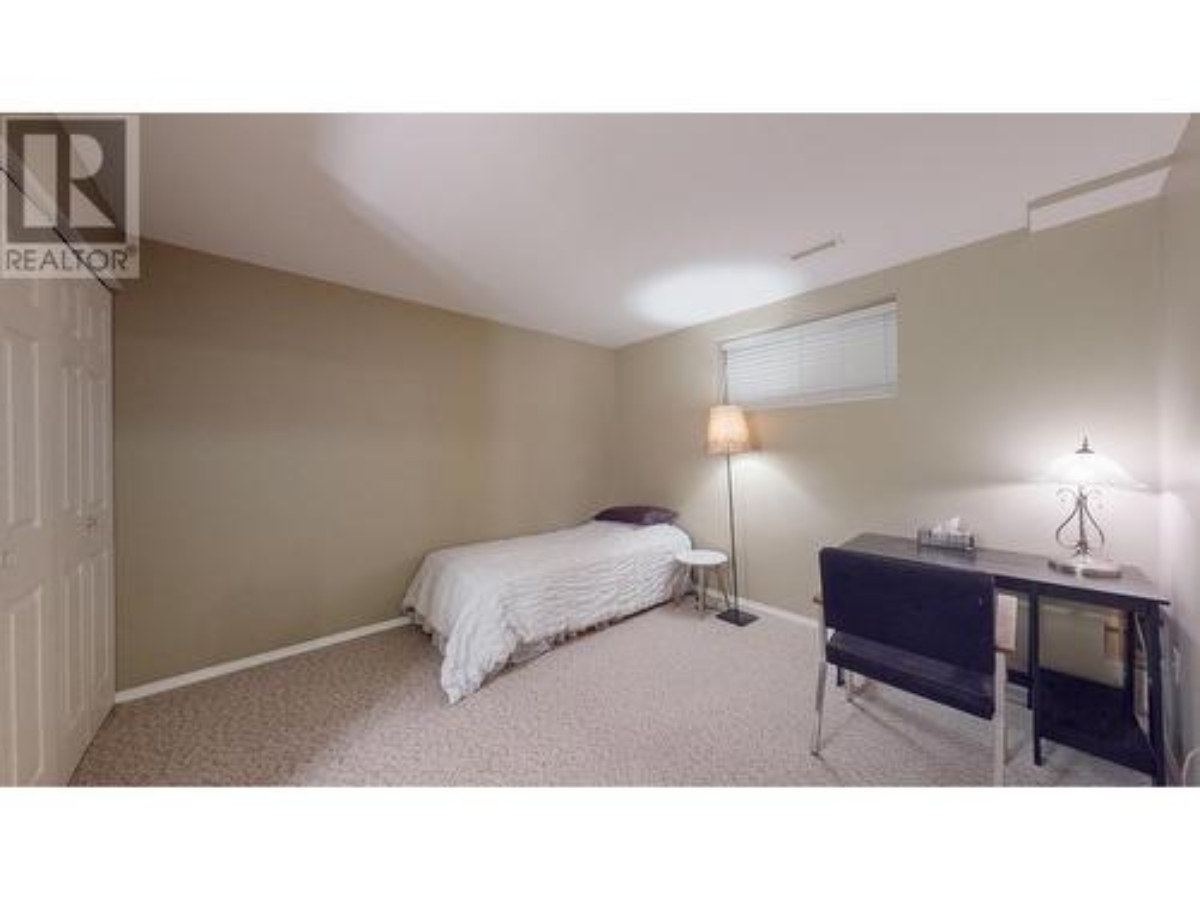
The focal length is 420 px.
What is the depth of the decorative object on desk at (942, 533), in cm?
218.2
